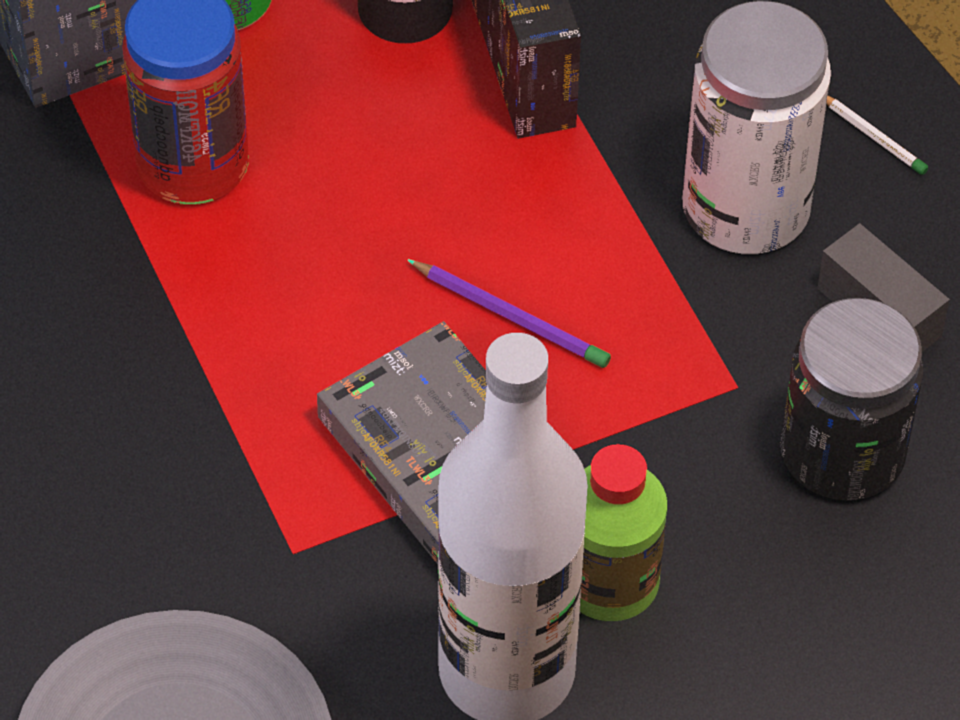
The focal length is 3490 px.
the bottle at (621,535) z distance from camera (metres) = 1.88
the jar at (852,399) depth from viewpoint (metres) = 1.91
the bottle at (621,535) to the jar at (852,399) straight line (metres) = 0.15
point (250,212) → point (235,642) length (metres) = 0.31
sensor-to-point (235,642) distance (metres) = 1.92
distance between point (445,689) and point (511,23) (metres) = 0.42
